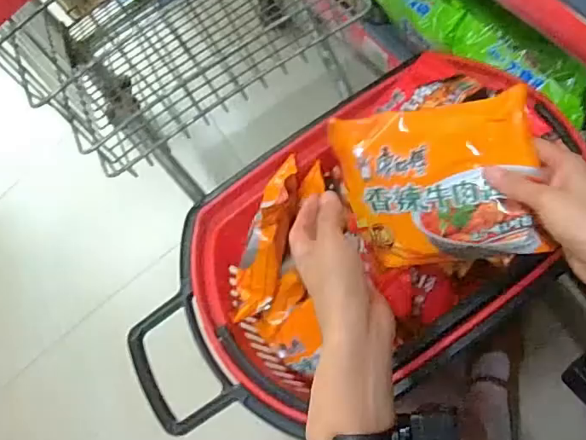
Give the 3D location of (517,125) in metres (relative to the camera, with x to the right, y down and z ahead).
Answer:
(0.164, -0.072, 0.359)

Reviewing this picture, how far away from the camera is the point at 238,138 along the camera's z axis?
1.126 metres

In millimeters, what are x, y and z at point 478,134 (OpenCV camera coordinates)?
(138, -66, 375)

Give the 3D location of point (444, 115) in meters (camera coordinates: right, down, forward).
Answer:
(0.114, -0.082, 0.386)

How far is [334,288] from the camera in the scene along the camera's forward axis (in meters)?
0.341

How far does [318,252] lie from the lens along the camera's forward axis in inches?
14.37

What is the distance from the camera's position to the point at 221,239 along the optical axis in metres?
0.641

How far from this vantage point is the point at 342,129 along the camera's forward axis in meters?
0.431

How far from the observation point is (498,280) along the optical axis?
55.4 centimetres

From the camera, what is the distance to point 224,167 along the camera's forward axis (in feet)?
3.619

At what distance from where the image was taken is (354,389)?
322 mm

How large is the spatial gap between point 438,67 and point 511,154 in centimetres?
26.1

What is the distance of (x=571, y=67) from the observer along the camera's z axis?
549 mm
